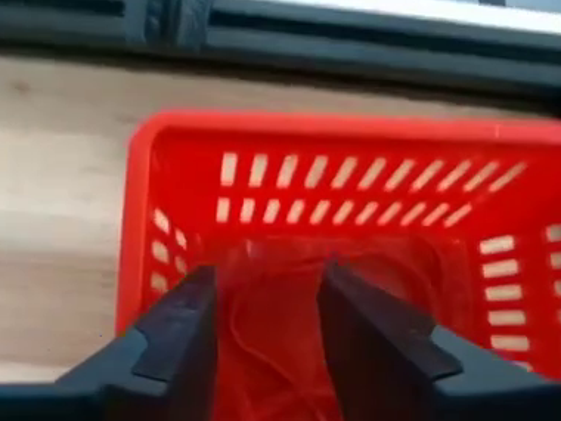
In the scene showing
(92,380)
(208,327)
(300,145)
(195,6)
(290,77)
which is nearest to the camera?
(92,380)

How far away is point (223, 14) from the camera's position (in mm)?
145

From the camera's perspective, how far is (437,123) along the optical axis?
4.30 inches

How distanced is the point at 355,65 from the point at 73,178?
0.096 meters

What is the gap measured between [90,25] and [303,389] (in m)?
0.127

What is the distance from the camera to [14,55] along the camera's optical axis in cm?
15.0

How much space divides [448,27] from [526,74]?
0.029 metres

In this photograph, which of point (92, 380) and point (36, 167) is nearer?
point (92, 380)

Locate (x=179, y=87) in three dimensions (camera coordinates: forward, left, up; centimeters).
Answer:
(15.8, 3.4, 4.1)

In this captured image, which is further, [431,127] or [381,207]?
[381,207]

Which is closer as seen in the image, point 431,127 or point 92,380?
point 92,380

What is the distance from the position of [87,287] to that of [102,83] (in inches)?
2.65

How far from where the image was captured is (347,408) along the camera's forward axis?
0.290ft

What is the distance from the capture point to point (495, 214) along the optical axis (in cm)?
14.4

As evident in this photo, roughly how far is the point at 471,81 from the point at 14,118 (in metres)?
0.149

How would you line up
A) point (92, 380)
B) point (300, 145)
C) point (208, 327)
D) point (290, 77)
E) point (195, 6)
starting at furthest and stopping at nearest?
point (290, 77)
point (195, 6)
point (300, 145)
point (208, 327)
point (92, 380)

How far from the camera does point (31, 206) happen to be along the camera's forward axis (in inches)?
5.57

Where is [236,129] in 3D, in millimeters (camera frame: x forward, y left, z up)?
(99, 9, 17)

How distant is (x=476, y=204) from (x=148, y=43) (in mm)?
107

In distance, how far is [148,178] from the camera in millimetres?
92

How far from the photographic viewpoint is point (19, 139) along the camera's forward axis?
145 mm

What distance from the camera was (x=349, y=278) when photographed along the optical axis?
0.096m

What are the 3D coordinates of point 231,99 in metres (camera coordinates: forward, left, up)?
(0.161, 0.017, 0.037)
